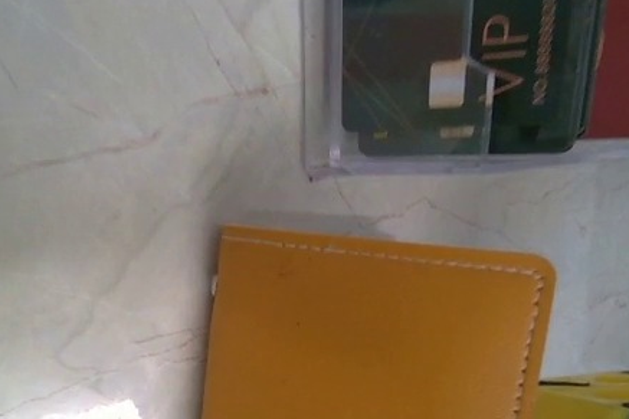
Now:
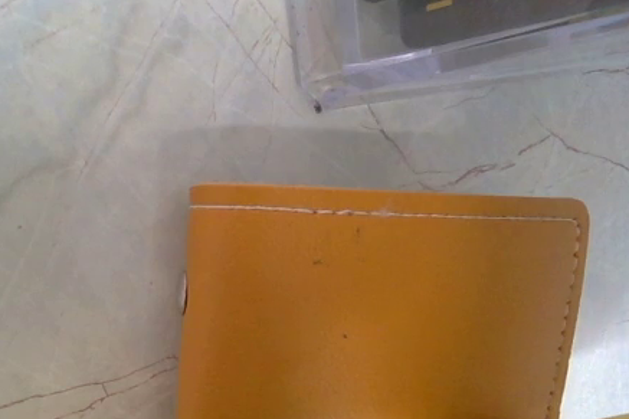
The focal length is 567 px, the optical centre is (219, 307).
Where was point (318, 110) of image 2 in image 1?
[311, 180]
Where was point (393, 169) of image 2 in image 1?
[344, 214]
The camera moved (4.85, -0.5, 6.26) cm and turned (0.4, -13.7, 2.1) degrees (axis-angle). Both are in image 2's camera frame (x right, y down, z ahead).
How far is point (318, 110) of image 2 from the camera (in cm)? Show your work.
Match in image 1: (311, 180)
Lens distortion: small
With the camera's turn undone = (311, 180) rotated by (-0.4, 13.7, -2.1) degrees = (453, 169)
Parallax in x = 453 - 318 = 135 px
Pixels from centre = 453 - 219 = 234 px
Depth = (focal length * move right - pixels from centre * move ahead) / parallax = (567 * 4.85 - 234 * 6.26) / 135 = (2749.95 - 1464.84) / 135 = 1285.11 / 135 = 9.5 cm
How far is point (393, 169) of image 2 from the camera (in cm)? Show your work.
Match in image 1: (344, 214)
Lens distortion: small
With the camera's turn undone = (344, 214) rotated by (-0.4, 13.7, -2.1) degrees = (493, 203)
Parallax in x = 493 - 393 = 100 px
Pixels from centre = 493 - 219 = 274 px
Depth = (focal length * move right - pixels from centre * move ahead) / parallax = (567 * 4.85 - 274 * 6.26) / 100 = (2749.95 - 1715.24) / 100 = 1034.71 / 100 = 10.3 cm
